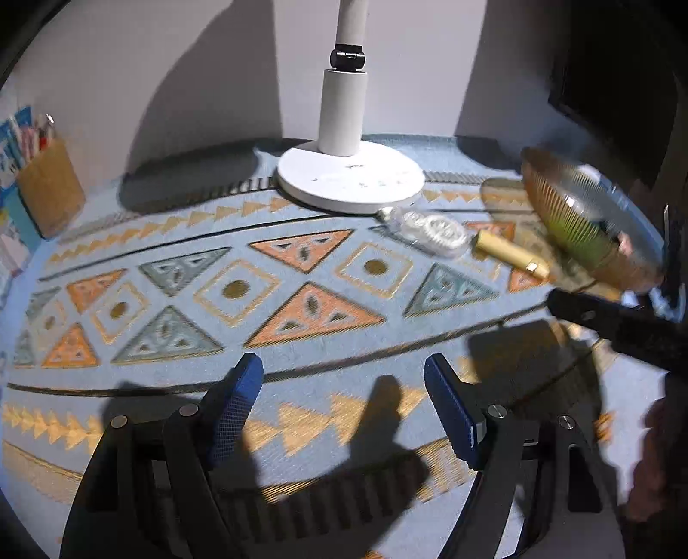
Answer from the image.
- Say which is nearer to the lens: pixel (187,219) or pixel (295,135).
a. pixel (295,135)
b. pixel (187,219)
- b
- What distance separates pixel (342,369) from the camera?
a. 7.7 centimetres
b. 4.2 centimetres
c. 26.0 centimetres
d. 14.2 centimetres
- d
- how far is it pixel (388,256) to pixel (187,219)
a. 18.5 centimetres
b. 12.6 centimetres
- a
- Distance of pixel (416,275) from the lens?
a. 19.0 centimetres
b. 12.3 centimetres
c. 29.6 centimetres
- a
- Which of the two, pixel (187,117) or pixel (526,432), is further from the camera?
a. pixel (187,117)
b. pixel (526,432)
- a
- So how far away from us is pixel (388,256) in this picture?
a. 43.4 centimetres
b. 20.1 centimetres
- b
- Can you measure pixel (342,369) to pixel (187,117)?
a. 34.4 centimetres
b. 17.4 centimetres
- a
